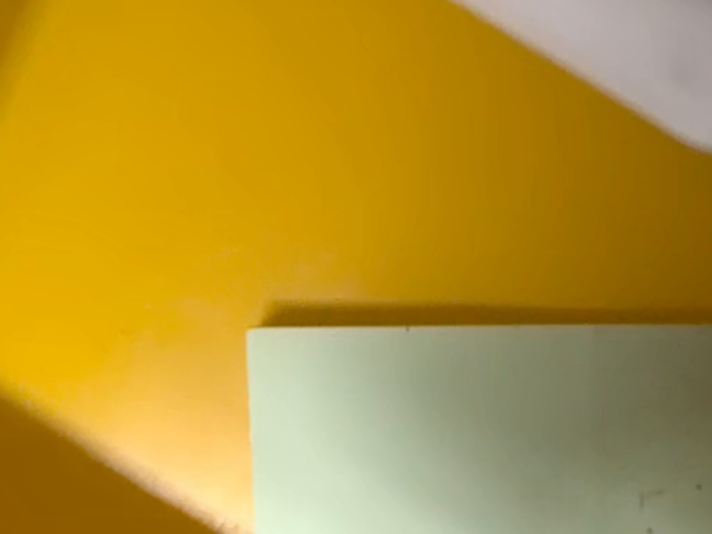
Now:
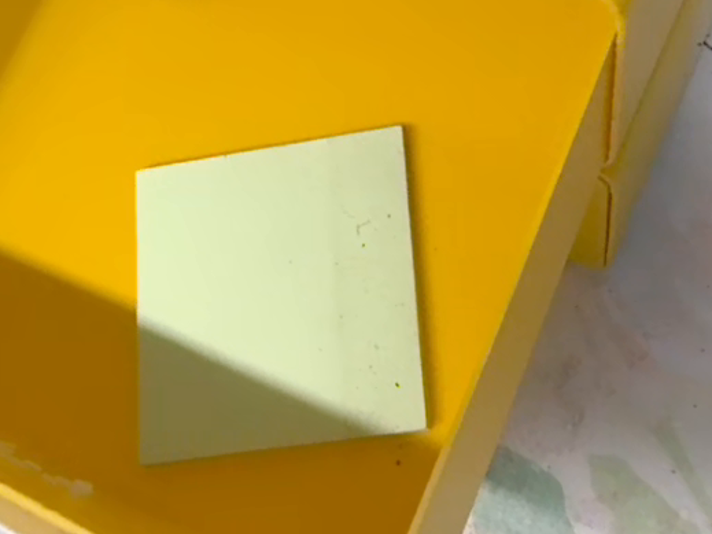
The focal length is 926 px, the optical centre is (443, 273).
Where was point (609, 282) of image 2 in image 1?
out of view
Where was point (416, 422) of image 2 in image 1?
out of view
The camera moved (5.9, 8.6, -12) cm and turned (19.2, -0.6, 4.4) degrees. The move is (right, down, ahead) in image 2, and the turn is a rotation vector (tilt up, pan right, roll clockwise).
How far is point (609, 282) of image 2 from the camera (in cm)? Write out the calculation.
Match in image 1: out of view, so can't triangulate
Depth ≈ 31.9 cm
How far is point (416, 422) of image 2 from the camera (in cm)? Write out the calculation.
Match in image 1: out of view, so can't triangulate
Depth ≈ 23.1 cm
